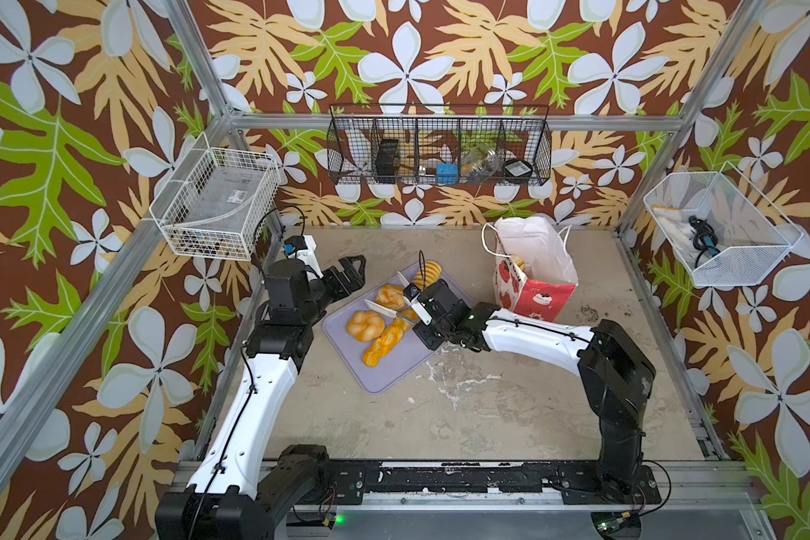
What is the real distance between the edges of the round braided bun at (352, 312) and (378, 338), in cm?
10.3
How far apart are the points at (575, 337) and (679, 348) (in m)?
0.688
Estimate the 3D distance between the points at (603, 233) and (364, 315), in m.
0.856
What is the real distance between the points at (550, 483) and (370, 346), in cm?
50.9
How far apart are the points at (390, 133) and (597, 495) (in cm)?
96.7
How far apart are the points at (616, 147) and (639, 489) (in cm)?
86.1
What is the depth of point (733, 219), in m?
0.817
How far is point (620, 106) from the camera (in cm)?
94.6
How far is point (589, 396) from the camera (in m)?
0.500
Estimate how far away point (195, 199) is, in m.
0.794
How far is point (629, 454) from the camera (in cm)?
57.7
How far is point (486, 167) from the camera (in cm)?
96.5
